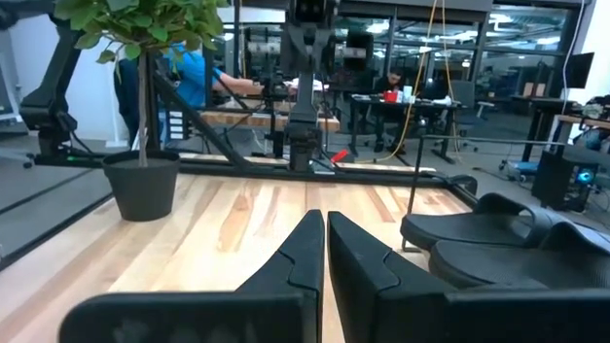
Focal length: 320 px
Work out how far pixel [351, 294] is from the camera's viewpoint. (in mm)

76 mm

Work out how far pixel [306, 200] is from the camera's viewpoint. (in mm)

652 mm

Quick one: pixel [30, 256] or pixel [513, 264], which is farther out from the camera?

pixel [30, 256]

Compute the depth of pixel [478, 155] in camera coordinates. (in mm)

4627 mm

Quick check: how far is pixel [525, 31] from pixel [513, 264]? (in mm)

5290 mm

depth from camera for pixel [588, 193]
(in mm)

2870 mm

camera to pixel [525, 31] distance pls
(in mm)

4319 mm

